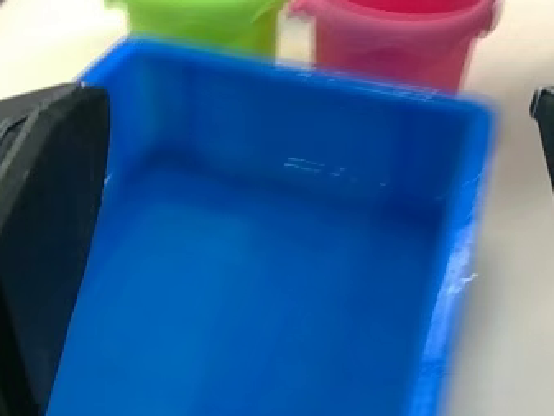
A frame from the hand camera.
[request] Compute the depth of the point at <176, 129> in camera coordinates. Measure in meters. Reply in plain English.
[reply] The estimated depth of the point at <176, 129> from the camera is 0.345 metres.
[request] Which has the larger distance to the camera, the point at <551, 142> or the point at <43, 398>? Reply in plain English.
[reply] Of the two, the point at <551, 142> and the point at <43, 398>, the farther is the point at <551, 142>.
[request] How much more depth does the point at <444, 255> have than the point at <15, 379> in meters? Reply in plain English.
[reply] With the point at <15, 379> set to zero depth, the point at <444, 255> sits at 0.149 metres.
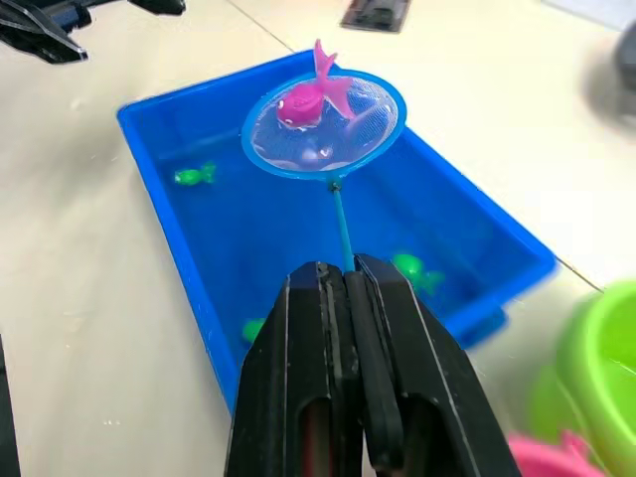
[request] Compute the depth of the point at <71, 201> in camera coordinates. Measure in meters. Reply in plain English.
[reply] The estimated depth of the point at <71, 201> from the camera is 0.364 metres.
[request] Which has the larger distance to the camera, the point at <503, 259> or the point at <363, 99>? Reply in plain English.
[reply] Of the two, the point at <503, 259> and the point at <363, 99>, the farther is the point at <503, 259>.
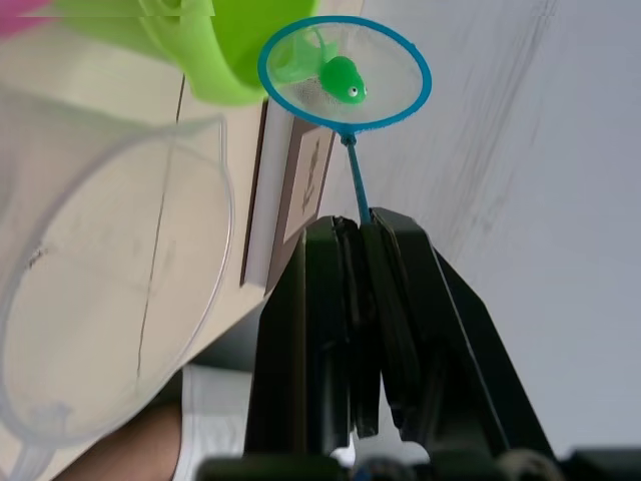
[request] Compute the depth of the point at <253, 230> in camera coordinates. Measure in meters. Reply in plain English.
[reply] The estimated depth of the point at <253, 230> from the camera is 0.471 metres.
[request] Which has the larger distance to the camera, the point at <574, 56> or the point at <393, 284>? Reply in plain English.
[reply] Of the two, the point at <574, 56> and the point at <393, 284>, the farther is the point at <574, 56>.
